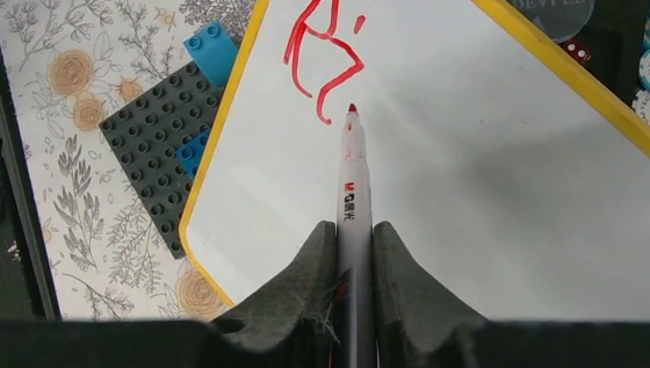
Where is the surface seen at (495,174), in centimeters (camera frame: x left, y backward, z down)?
(-6.4, -18.4, -0.3)

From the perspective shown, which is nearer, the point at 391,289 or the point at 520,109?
the point at 391,289

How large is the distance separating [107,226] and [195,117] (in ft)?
0.369

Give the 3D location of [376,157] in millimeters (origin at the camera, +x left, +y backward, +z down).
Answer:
(-23, -217, -12)

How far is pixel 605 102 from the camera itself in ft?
0.485

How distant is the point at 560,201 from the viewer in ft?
0.563

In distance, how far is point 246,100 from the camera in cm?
25.3

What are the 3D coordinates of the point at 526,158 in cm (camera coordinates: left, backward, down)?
(-7.1, -17.3, -0.9)

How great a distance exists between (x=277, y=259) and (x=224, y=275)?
0.067 meters

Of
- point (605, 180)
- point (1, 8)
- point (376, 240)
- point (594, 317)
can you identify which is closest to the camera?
point (376, 240)

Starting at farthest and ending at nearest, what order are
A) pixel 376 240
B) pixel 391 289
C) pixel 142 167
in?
pixel 142 167
pixel 376 240
pixel 391 289

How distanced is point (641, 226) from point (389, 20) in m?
0.112

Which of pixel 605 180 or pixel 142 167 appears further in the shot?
pixel 142 167

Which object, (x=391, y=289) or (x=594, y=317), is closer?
(x=391, y=289)

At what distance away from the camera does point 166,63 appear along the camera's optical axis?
0.419 meters

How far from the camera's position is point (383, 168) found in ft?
0.713

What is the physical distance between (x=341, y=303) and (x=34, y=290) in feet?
1.265

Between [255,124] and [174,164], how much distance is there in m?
0.161

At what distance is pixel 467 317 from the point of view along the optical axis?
3.10 inches

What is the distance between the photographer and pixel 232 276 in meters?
0.340

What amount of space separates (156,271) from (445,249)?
10.32 inches

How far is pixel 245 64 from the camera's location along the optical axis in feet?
0.794

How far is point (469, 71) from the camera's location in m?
0.171
